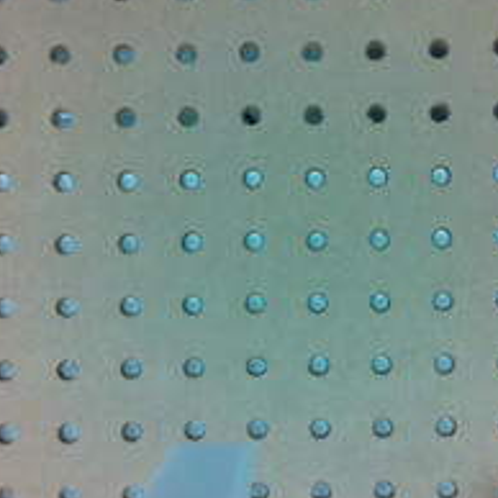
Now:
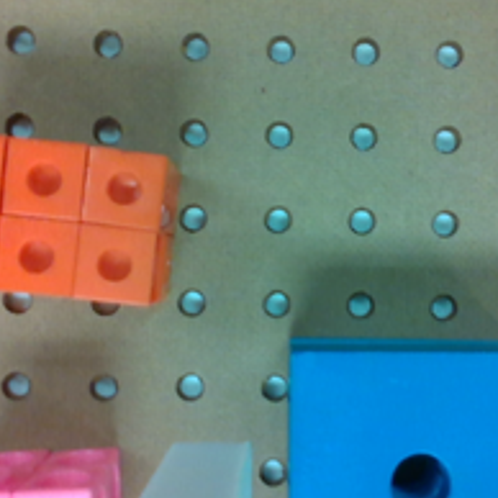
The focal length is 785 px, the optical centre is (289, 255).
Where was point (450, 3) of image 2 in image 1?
out of view
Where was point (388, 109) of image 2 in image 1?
out of view
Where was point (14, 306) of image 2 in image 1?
out of view
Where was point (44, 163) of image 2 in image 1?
out of view
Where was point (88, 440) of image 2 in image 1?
out of view
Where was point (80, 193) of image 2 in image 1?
out of view
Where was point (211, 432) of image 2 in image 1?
out of view
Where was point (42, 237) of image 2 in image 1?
out of view
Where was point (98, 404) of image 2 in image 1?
out of view
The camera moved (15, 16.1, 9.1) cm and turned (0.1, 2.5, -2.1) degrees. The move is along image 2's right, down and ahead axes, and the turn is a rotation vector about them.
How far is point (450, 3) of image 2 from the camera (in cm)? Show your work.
In image 1: out of view, so can't triangulate
Depth by eye ≈ 23.7 cm
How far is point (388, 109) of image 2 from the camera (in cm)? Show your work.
In image 1: out of view, so can't triangulate
Depth by eye ≈ 23.6 cm
